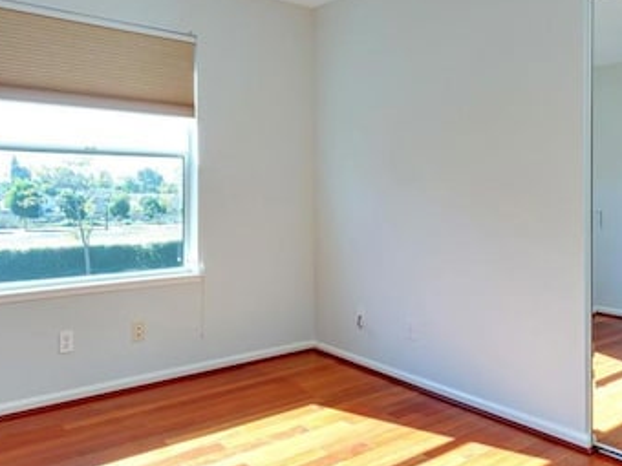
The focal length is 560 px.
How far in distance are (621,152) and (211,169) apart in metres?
2.45

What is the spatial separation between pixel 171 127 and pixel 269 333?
168 cm

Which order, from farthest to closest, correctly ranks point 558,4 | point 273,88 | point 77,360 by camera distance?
1. point 273,88
2. point 77,360
3. point 558,4

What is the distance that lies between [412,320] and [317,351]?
1.02 meters

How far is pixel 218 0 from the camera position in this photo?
372 centimetres

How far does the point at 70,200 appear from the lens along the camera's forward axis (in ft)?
10.8

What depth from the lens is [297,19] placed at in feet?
13.7

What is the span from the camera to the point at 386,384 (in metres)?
3.75

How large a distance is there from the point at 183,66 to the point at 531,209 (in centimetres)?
233

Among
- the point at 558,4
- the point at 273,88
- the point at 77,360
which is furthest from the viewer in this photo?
the point at 273,88

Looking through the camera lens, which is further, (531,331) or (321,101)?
(321,101)

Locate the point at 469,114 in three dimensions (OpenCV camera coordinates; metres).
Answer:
(0.92, -0.70, 3.23)

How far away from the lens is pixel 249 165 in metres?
4.00

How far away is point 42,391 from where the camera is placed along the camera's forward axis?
326 centimetres

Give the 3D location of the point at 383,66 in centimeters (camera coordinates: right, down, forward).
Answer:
(49, -114, 373)

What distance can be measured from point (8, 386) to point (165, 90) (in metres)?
1.96

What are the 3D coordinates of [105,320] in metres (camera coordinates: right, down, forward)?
(-1.26, 0.53, 3.44)

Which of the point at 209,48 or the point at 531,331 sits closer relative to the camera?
the point at 531,331

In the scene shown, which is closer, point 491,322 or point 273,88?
point 491,322

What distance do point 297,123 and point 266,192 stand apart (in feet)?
2.00

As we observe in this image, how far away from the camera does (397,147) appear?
368 cm

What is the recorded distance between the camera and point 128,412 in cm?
325

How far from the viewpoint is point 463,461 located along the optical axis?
2743 mm
